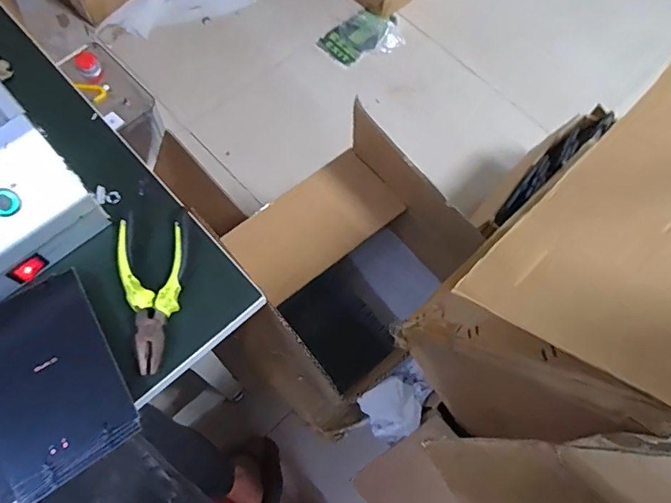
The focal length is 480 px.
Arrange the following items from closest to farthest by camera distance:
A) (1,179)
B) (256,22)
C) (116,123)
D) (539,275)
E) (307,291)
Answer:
(1,179) → (539,275) → (307,291) → (116,123) → (256,22)

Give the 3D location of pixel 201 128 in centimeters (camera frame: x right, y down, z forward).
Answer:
(-41.1, -37.4, 146.0)

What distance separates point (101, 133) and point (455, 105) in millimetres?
1432

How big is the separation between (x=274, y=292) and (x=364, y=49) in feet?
3.684

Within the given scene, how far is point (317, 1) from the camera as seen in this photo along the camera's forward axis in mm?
1635

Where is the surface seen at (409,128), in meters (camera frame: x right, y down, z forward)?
(0.221, -0.372, 1.492)

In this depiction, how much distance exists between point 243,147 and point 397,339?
1.022 m

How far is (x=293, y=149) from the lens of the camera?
4.630 ft

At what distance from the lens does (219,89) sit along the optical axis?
4.940 ft

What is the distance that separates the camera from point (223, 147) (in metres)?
1.425

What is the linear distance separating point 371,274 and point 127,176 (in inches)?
23.67

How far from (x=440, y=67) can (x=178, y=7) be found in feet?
2.913

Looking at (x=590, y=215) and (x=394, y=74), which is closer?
(x=590, y=215)

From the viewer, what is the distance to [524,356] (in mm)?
409

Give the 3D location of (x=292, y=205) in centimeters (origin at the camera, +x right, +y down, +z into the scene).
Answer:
(-7.7, -8.0, 85.1)

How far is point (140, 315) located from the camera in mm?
408

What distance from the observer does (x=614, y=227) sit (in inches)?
15.80

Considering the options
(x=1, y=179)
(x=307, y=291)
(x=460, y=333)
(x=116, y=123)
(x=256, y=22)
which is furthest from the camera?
(x=256, y=22)

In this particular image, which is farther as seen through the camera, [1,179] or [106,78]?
[106,78]

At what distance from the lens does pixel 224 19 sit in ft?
5.261

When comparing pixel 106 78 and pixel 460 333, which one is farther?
pixel 106 78

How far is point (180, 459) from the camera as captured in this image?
96.7 cm

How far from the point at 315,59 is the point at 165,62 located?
19.08 inches
